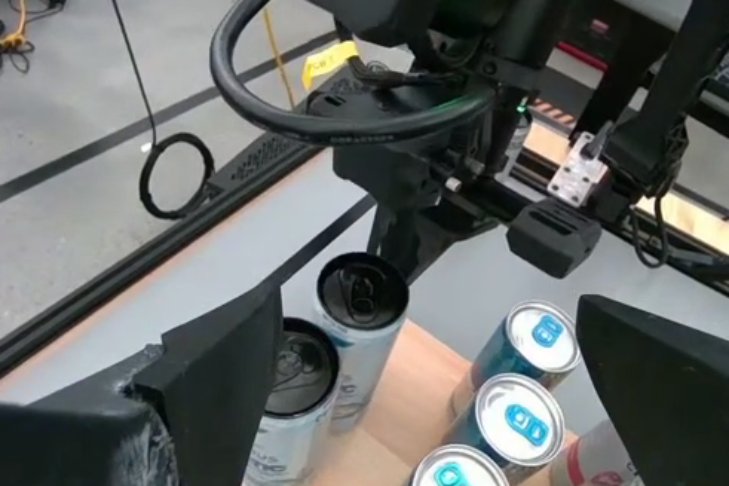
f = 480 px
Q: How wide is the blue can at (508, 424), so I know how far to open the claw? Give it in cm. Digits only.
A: 5.2
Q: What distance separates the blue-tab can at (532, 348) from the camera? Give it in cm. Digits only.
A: 30.3
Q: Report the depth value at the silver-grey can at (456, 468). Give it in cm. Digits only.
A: 25.0
